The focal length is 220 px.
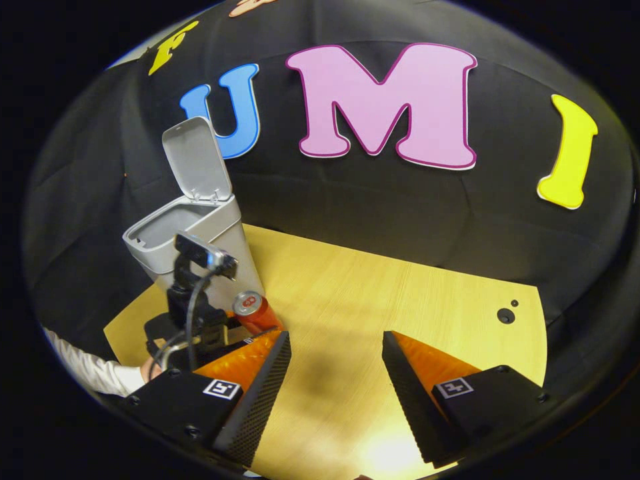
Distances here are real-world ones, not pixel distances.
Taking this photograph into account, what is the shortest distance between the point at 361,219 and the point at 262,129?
0.35 meters

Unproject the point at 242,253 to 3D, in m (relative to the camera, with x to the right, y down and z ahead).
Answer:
(-0.156, 0.030, 0.408)

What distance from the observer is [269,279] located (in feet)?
1.84

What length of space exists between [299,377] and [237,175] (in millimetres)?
595

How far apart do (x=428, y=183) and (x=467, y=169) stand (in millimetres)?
88

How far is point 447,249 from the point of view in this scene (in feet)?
1.49

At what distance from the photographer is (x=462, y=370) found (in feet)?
0.23

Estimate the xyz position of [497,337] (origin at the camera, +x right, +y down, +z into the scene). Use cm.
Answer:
(39.2, 24.8, 30.4)

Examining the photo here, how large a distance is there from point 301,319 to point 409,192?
0.39 metres

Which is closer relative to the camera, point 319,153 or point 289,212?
point 319,153

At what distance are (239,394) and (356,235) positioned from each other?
52.3 cm

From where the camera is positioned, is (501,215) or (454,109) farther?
(501,215)

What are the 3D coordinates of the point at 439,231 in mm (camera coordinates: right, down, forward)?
(270, -23, 432)

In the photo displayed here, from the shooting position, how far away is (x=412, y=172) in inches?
14.27

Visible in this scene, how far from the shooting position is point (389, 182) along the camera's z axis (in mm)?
403

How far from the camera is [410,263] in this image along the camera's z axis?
21.70 inches

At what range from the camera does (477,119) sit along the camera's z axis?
22.7cm

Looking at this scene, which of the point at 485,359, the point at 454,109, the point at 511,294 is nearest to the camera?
the point at 454,109

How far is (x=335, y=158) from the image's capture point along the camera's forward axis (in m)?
0.41

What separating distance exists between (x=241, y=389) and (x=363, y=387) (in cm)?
33.7

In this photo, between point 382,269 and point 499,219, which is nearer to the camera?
point 499,219

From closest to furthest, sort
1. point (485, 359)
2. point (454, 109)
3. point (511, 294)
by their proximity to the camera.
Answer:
point (454, 109) < point (485, 359) < point (511, 294)

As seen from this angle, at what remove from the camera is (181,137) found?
1.042ft
